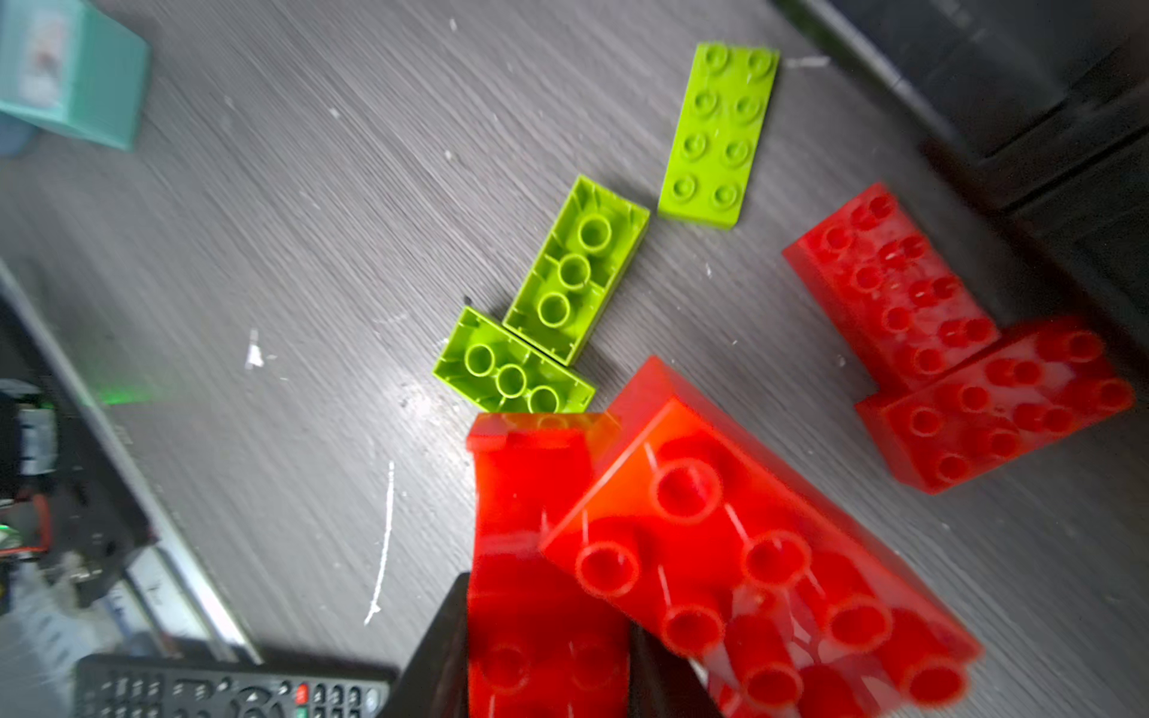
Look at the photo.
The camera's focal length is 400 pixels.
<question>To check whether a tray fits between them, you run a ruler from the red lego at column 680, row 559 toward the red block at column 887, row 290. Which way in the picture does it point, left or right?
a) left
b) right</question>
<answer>b</answer>
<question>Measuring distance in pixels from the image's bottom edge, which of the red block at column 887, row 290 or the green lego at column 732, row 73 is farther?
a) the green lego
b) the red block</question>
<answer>a</answer>
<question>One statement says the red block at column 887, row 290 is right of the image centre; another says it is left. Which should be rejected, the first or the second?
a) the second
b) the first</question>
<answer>a</answer>
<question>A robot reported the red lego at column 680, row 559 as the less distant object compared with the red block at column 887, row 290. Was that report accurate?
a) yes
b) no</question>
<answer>a</answer>
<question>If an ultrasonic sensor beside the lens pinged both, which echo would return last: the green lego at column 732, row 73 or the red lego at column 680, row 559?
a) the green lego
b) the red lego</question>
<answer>a</answer>
